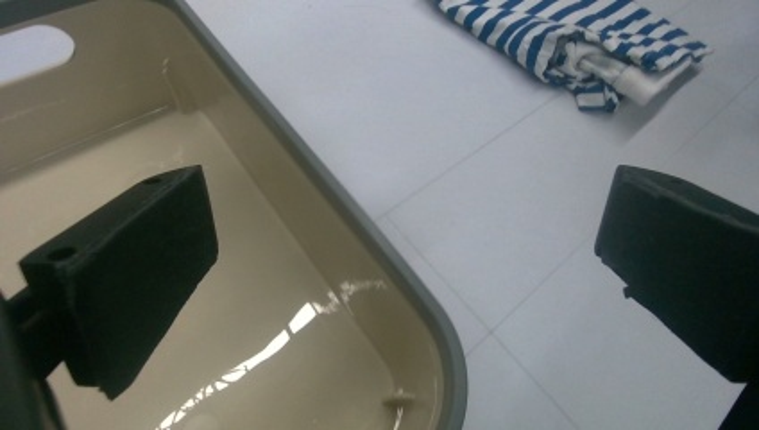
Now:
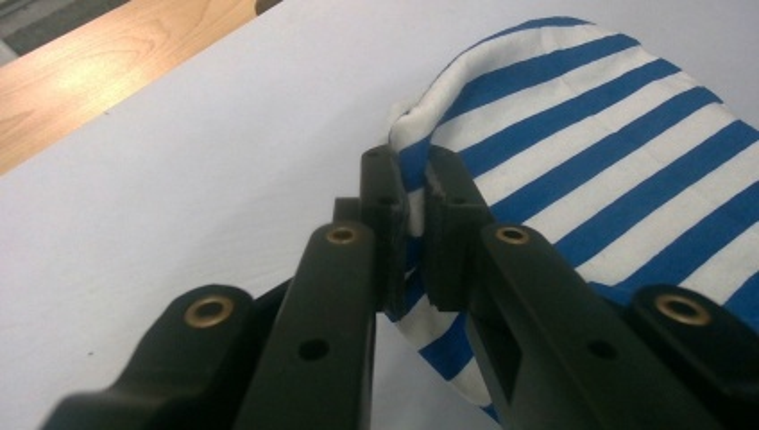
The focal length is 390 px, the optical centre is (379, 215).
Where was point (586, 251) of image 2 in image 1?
out of view
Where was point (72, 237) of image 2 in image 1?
out of view
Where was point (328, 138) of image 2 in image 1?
out of view
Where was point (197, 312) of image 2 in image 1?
on the gripper
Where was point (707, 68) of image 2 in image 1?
out of view
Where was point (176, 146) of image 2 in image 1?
out of view
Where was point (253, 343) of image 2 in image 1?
on the gripper
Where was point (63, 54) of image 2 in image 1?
out of view
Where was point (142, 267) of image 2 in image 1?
out of view
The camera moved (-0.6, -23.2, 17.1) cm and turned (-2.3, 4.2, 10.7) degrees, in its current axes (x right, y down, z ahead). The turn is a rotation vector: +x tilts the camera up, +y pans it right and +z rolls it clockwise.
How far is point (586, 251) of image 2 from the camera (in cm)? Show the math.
Match in image 1: out of view, so can't triangulate
Estimated depth: about 9.7 cm
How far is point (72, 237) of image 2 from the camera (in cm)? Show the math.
Match in image 1: out of view, so can't triangulate
Estimated depth: about 17.4 cm
